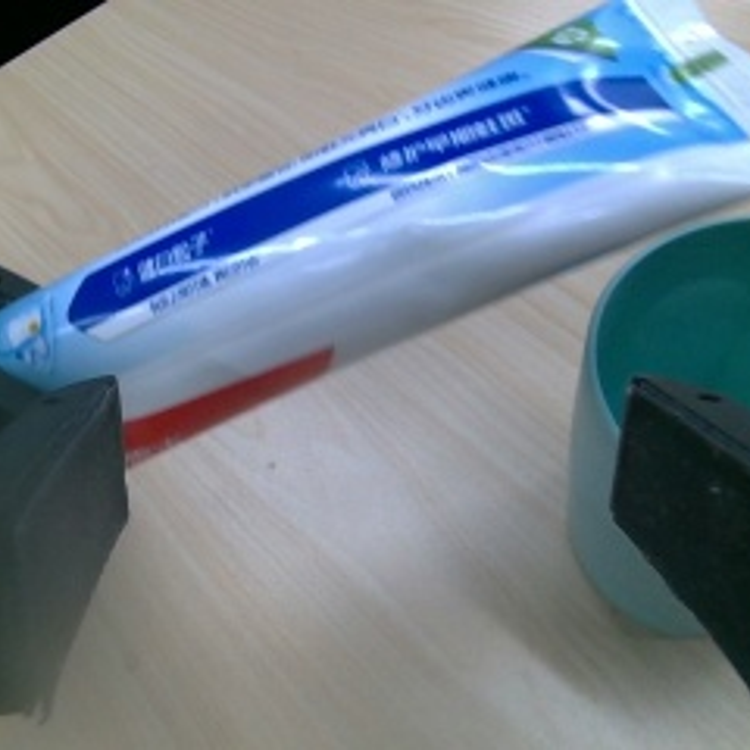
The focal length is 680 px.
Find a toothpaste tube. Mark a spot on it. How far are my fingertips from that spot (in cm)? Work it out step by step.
Where the fingertips would meet: pixel (361, 426), depth ≈ 11.2 cm
Toothpaste tube: pixel (623, 126), depth ≈ 12.1 cm
Ahead = object depth − fingertip depth = 12.1 − 11.2 = 0.9 cm
Right of the fingertips ≈ 4.8 cm
Down from the fingertips ≈ -5.3 cm
Total distance = √(ahead² + right² + down²) = √(0.9² + 4.8² + (-5.3)²) = 7.2 cm
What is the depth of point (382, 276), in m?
0.124
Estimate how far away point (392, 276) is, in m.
0.124
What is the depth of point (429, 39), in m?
0.401
